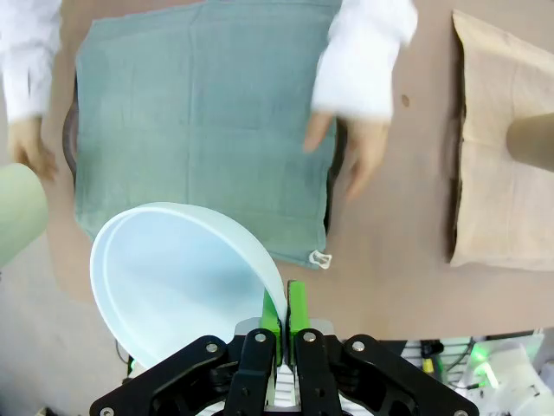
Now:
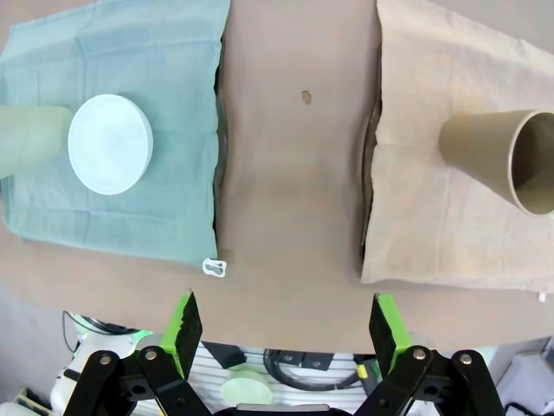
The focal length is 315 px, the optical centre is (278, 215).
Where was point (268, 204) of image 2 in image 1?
[372, 195]
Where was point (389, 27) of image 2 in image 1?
[468, 45]
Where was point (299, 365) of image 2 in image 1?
hidden
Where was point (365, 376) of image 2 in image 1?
[431, 370]
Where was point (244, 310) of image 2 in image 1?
[341, 301]
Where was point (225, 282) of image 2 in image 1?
[328, 274]
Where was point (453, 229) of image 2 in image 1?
[519, 215]
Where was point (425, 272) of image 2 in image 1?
[500, 253]
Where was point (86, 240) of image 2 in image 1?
hidden
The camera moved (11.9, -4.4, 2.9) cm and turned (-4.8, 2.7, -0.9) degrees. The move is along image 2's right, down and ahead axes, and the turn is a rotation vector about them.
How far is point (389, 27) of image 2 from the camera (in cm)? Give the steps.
In image 1: (468, 45)
Lens distortion: too large to triangulate
Depth by eye ~ 27.9 cm
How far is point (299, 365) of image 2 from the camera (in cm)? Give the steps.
In image 1: hidden, so can't triangulate
Depth by eye ~ 62.8 cm
